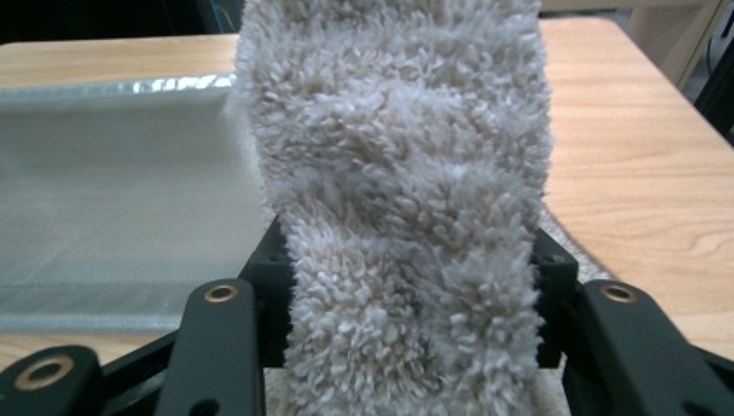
I want to know how far the cloth @ (399, 172) is from the camera. A rough figure will do. Tell me briefly. -> Approximately 7 centimeters.
How far off is the surface at (66, 224) from whoever took this picture? A rough figure will do. Tell me briefly. -> 23 centimeters or so.
Range to the surface at (288, 307)? A rough figure will do. Answer in a sentence. -> Its depth is about 7 centimeters.
distance camera the surface at (92, 292)
A rough figure will do. Tell me briefly. -> 19 centimeters.
